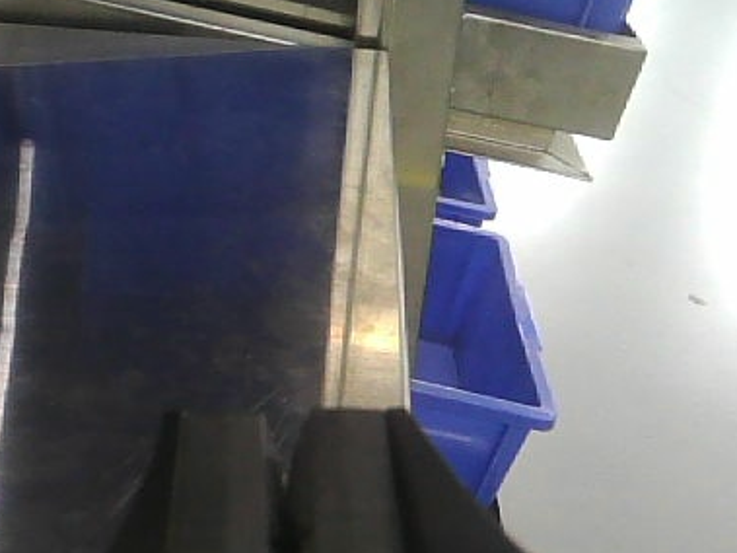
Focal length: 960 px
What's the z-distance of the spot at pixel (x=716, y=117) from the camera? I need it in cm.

284.0 centimetres

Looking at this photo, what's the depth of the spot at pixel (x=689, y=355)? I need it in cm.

181.7 centimetres

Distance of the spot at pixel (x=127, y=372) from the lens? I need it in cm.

31.5 centimetres

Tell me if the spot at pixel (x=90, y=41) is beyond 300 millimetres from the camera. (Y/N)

Y

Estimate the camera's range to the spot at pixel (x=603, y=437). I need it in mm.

1642 millimetres

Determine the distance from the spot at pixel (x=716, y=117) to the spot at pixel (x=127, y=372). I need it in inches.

109.6 inches

